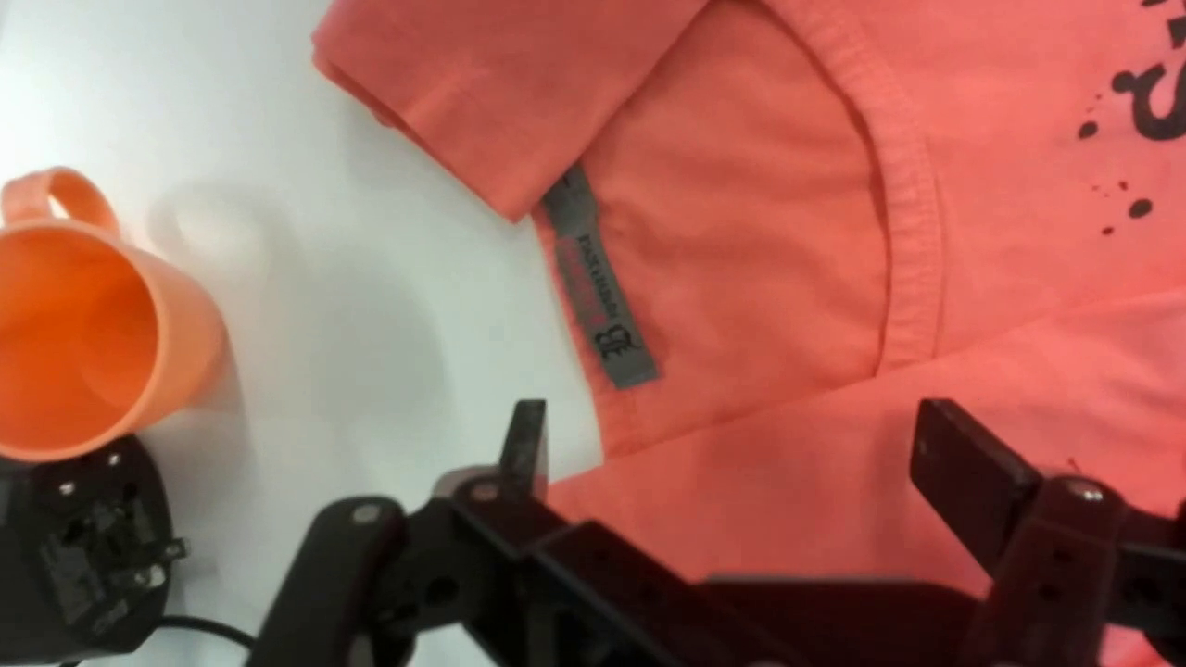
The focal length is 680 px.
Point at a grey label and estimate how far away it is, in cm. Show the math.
Pixel: (586, 271)
Opposite edges: (557, 183), (632, 386)
Apparent size = √((632 − 557)² + (386 − 183)²) = 216 px
Actual size ≈ 5.9 cm
Depth = focal length × actual size / apparent size = 680 × 5.9 / 216 = 18.6 cm
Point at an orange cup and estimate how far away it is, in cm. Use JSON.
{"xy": [113, 334], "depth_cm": 20.5}
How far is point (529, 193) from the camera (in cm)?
17.8
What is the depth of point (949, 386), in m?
0.17
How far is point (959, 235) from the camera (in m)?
0.17
